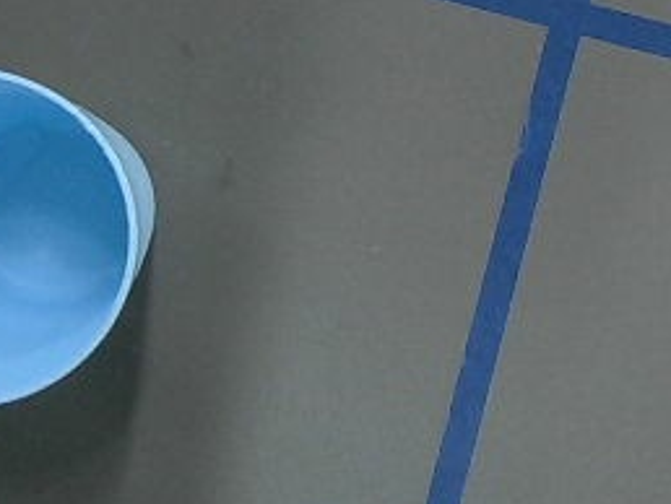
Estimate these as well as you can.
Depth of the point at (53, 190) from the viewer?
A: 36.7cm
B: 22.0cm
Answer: A: 36.7cm
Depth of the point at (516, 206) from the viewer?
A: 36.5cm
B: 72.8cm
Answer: A: 36.5cm
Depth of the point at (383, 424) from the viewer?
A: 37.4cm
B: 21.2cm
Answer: A: 37.4cm
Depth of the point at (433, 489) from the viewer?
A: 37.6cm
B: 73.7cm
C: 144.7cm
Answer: A: 37.6cm
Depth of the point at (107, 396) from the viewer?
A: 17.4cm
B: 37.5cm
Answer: B: 37.5cm
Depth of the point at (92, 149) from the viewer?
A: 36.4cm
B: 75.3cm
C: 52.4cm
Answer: A: 36.4cm
